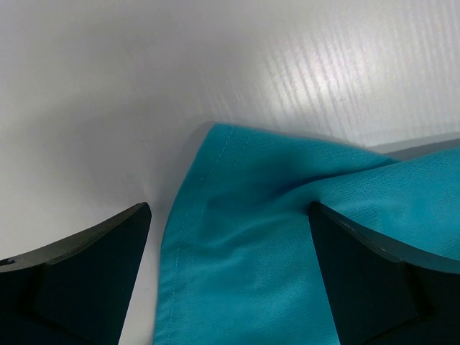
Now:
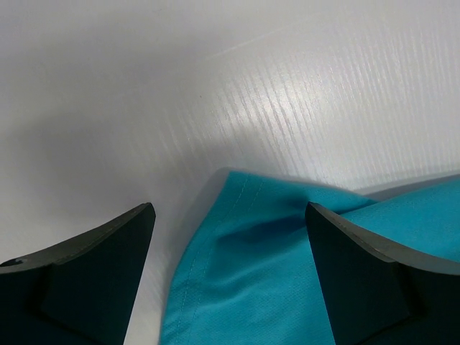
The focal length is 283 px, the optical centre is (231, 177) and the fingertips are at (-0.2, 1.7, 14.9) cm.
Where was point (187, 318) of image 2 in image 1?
[183, 278]
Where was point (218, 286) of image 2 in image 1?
[212, 247]
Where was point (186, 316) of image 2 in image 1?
[181, 276]
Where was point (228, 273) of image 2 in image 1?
[222, 231]
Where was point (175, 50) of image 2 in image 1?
out of view
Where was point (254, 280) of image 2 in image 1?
[251, 241]
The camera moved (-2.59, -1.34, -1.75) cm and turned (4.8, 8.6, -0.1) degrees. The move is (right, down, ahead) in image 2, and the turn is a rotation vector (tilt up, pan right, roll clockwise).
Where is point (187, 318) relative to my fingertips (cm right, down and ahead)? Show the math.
In image 1: (183, 278)
Lens distortion: small
Corrected for the turn = (183, 278) rotated by (-4.8, -8.6, 0.1) degrees = (135, 310)
Disparity in x = 135 - 187 = -52 px
Pixels from centre = 135 - 231 = -96 px
Depth = (focal length × move right - pixels from centre × move ahead) / disparity = (283 × (-2.59) - (-96) × (-1.75)) / (-52) = (-732.97 - 168) / (-52) = -900.97 / (-52) = 17.3 cm
Right of the camera = (x - centre x) × depth / focal length = (187 - 231) × 17.3 / 283 = -2.7 cm
Down from the camera = (y - centre y) × depth / focal length = (318 - 177) × 17.3 / 283 = 8.6 cm
Offset = (right, down, depth) - fingertips = (-2.7, 8.6, 17.3) - (-0.2, 1.7, 14.9) = (-2.5, 6.9, 2.4) cm
Between the fingers? no
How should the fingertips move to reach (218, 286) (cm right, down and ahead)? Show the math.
In image 1: (212, 247)
Lens distortion: small
Corrected for the turn = (212, 247) rotated by (-4.8, -8.6, 0.1) degrees = (167, 275)
Disparity in x = 167 - 218 = -51 px
Pixels from centre = 167 - 231 = -64 px
Depth = (focal length × move right - pixels from centre × move ahead) / disparity = (283 × (-2.59) - (-64) × (-1.75)) / (-51) = (-732.97 - 112) / (-51) = -844.97 / (-51) = 16.6 cm
Right of the camera = (x - centre x) × depth / focal length = (218 - 231) × 16.6 / 283 = -0.8 cm
Down from the camera = (y - centre y) × depth / focal length = (286 - 177) × 16.6 / 283 = 6.4 cm
Offset = (right, down, depth) - fingertips = (-0.8, 6.4, 16.6) - (-0.2, 1.7, 14.9) = (-0.6, 4.7, 1.7) cm
Between the fingers? no
